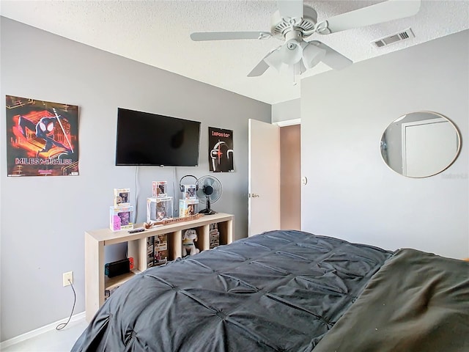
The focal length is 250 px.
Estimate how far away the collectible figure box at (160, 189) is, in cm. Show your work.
Edge pixels: (159, 181), (159, 197)
True size ≈ 16.8 cm
Size in pixels = 197 - 181 = 16 px
Distance = focal length × true size / size in pixels = 250 × 16.8 / 16 = 262.5 cm
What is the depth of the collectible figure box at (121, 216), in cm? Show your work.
Edge pixels: (121, 206), (121, 230)
True size ≈ 21.5 cm
Size in pixels = 230 - 206 = 24 px
Distance = focal length × true size / size in pixels = 250 × 21.5 / 24 = 224.0 cm
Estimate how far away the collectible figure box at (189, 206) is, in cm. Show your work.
Edge pixels: (178, 207), (197, 207)
True size ≈ 21.2 cm
Size in pixels = 197 - 178 = 19 px
Distance = focal length × true size / size in pixels = 250 × 21.2 / 19 = 278.9 cm
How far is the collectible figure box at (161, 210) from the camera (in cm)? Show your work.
Edge pixels: (147, 208), (173, 208)
True size ≈ 26.5 cm
Size in pixels = 173 - 147 = 26 px
Distance = focal length × true size / size in pixels = 250 × 26.5 / 26 = 254.8 cm
